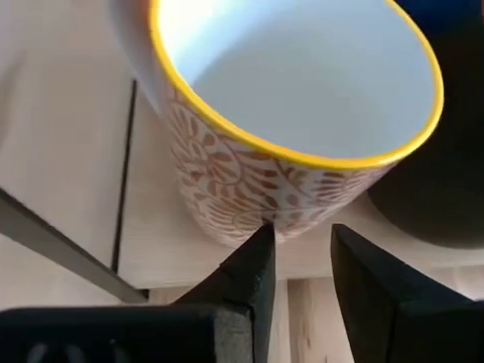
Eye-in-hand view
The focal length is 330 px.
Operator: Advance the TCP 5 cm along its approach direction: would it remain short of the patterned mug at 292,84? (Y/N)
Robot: N.
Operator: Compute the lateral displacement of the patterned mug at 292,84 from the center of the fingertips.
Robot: For the patterned mug at 292,84: 0.4 cm to the left.
